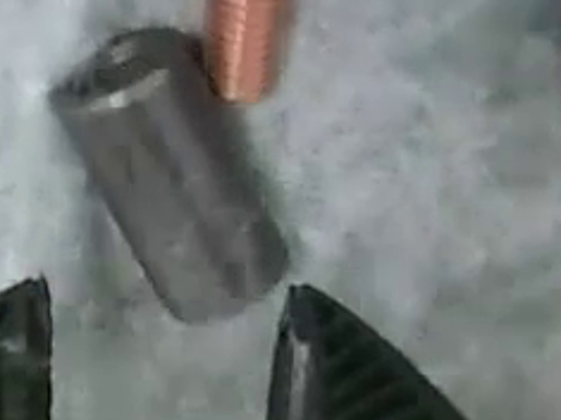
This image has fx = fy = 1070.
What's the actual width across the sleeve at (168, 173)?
2.0 centimeters

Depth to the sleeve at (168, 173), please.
13.2 centimeters

